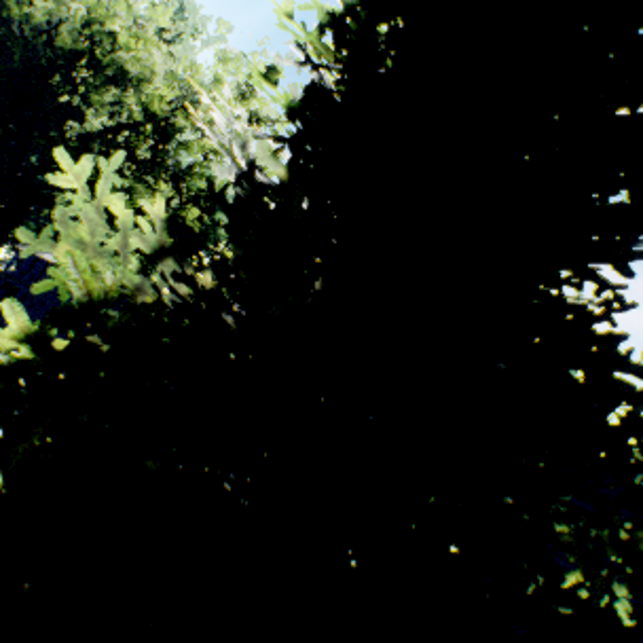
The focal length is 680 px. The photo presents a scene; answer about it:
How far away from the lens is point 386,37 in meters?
6.81

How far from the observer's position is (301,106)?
21.0ft

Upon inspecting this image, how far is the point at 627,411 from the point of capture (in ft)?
18.3

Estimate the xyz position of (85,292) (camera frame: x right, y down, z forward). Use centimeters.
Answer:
(-154, -23, 444)

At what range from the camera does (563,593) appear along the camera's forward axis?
565cm

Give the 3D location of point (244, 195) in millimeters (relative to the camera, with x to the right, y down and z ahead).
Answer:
(-699, -1198, 6038)

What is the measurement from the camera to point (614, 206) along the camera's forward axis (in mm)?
6875

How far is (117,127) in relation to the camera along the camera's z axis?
860 inches

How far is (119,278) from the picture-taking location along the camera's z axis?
676 centimetres

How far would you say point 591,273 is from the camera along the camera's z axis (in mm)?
6394

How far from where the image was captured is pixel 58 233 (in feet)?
174
